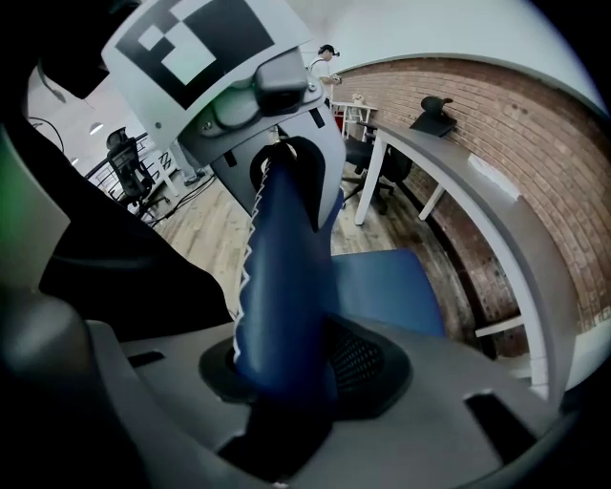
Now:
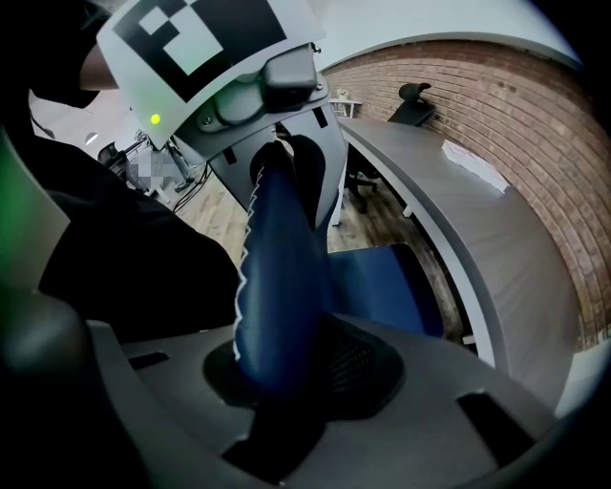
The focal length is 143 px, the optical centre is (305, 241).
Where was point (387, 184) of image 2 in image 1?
[402, 188]
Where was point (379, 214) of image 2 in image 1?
[397, 216]
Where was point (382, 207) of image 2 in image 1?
[399, 210]
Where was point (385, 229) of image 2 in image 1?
[404, 231]
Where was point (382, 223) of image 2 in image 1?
[401, 224]
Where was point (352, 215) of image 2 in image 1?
[373, 216]
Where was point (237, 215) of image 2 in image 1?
hidden
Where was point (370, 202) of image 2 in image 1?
[389, 205]
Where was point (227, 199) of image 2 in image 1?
hidden
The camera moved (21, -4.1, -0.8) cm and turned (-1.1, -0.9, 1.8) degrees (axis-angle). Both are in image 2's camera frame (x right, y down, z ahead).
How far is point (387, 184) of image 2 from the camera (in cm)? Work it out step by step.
Same point in image 1: (402, 188)
Lens distortion: too large to triangulate
Estimated depth ≈ 138.3 cm
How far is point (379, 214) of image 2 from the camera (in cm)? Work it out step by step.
Same point in image 1: (397, 216)
Lens distortion: too large to triangulate
Estimated depth ≈ 116.2 cm
